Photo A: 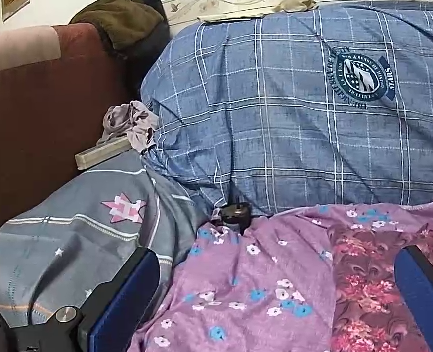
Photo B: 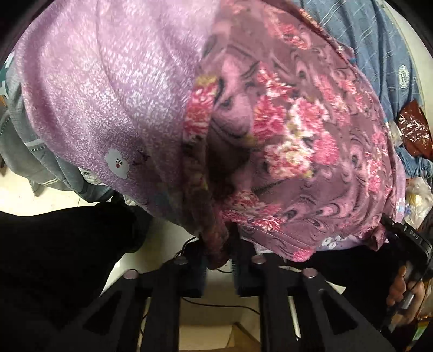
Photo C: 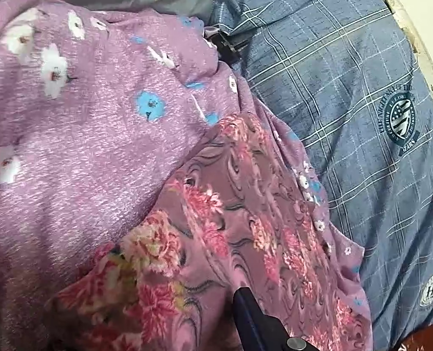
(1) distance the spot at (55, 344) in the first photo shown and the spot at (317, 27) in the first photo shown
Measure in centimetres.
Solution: The distance is about 68.9 centimetres.
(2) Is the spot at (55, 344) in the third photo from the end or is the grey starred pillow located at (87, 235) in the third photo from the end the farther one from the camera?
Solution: The grey starred pillow located at (87, 235) in the third photo from the end is more distant.
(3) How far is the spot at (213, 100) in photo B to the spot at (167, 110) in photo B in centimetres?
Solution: Looks like 2.0 centimetres.
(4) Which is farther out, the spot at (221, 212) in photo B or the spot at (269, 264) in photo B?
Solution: The spot at (221, 212) in photo B is more distant.
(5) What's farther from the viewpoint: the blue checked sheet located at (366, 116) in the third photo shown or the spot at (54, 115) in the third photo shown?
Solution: That would be the blue checked sheet located at (366, 116) in the third photo shown.
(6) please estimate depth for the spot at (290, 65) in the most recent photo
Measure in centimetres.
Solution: 37.0 centimetres or so.
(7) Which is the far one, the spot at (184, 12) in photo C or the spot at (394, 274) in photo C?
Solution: That would be the spot at (394, 274) in photo C.
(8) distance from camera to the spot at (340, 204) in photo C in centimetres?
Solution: Looks like 41.9 centimetres.
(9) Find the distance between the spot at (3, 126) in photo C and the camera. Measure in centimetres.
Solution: Roughly 8.2 centimetres from the viewpoint.
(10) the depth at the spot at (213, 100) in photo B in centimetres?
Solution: About 6.7 centimetres.
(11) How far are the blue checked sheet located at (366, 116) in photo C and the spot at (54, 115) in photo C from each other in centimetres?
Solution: Estimated: 44.6 centimetres.
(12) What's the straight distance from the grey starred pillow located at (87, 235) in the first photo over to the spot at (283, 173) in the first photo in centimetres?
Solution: Roughly 39.3 centimetres in a straight line.
